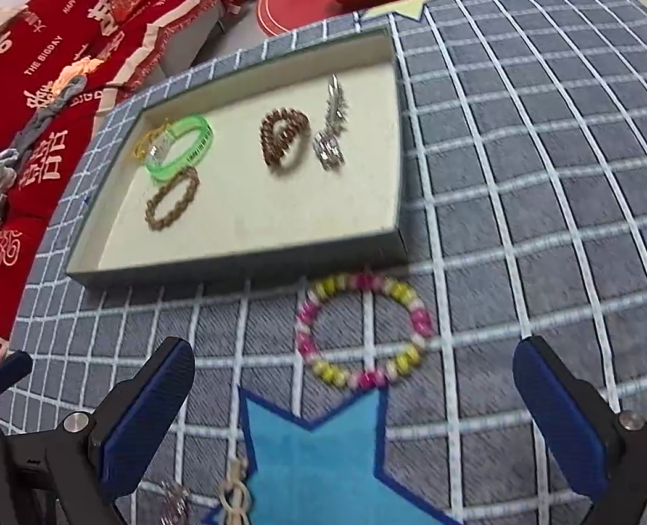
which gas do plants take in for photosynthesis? carbon dioxide
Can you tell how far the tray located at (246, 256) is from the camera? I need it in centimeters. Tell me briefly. Somewhere near 20.9 centimeters.
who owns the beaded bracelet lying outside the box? can't tell from the photo
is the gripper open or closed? it's open, with its two jaws spread wide apart.
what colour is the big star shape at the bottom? blue with a darker blue edge
